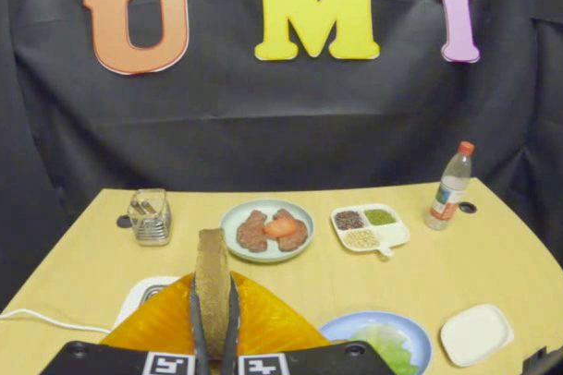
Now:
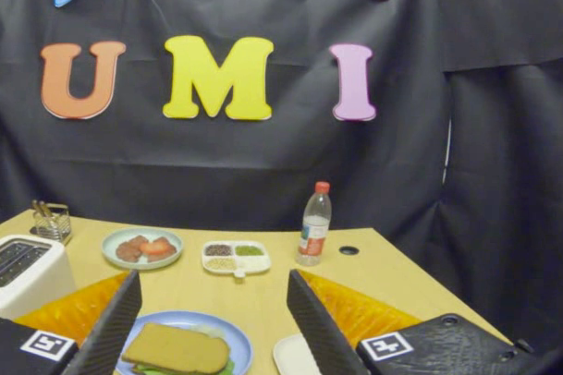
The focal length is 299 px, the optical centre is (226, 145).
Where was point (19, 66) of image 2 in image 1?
[58, 22]
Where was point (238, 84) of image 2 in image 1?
[341, 19]
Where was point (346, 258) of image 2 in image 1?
[467, 217]
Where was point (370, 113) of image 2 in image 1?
[475, 54]
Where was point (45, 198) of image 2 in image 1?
[122, 175]
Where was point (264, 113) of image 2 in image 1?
[373, 51]
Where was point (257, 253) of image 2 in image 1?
[390, 220]
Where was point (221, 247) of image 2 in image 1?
[350, 216]
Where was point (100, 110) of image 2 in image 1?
[175, 58]
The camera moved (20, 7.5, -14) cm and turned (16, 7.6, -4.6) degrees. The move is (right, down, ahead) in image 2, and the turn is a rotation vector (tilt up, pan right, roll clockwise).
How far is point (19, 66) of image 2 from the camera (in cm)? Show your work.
Match in image 1: (58, 22)
Lens distortion: too large to triangulate
Depth by eye ≈ 84.4 cm
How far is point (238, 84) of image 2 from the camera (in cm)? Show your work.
Match in image 1: (341, 19)
Lens distortion: too large to triangulate
Depth by eye ≈ 96.3 cm
